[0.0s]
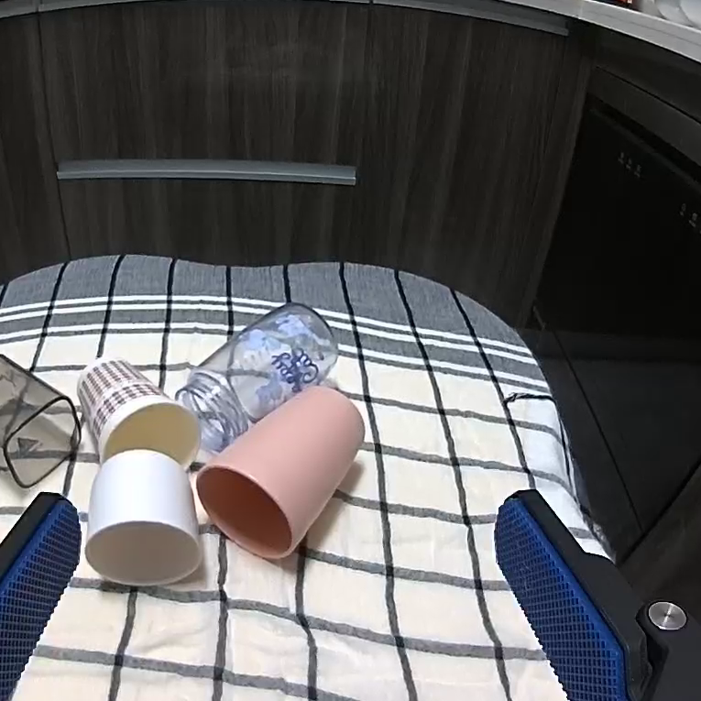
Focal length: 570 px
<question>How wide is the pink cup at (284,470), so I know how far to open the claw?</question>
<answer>6.5 centimetres</answer>
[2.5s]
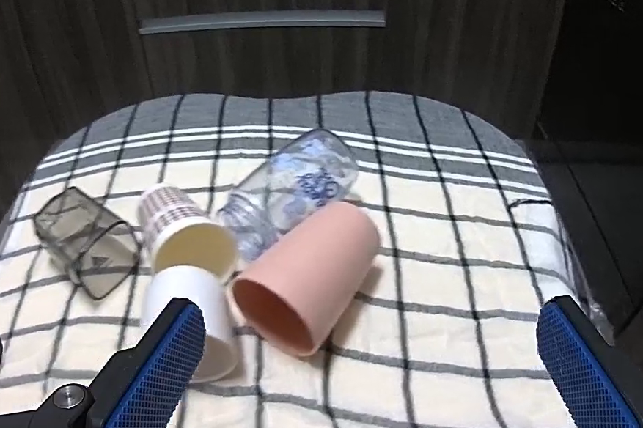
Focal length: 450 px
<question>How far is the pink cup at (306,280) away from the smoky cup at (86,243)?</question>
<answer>24.3 centimetres</answer>
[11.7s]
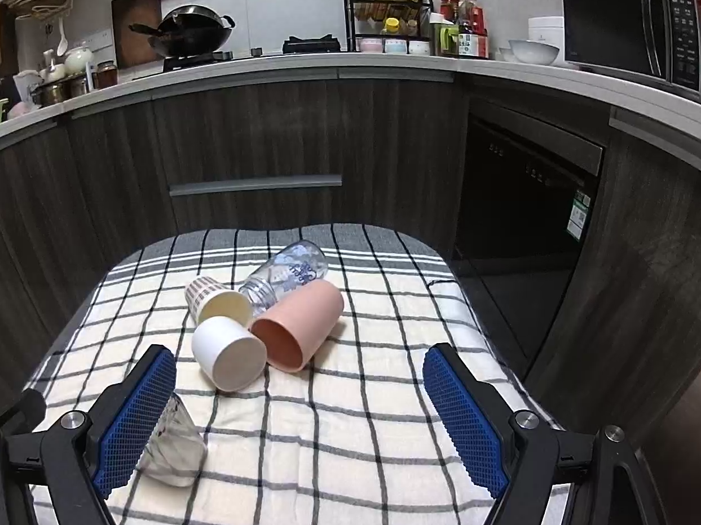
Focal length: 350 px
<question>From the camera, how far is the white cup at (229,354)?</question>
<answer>32.9 centimetres</answer>
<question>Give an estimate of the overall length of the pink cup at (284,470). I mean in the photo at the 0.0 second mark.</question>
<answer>12.1 centimetres</answer>
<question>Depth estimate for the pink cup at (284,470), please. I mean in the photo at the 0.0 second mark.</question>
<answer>31.5 centimetres</answer>
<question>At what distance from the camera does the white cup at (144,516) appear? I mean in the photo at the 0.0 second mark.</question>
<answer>28.4 centimetres</answer>
